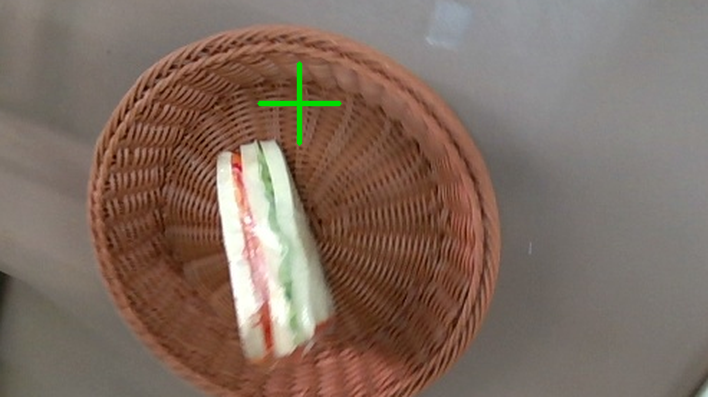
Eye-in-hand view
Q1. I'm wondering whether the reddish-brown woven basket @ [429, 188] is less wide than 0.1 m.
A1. no

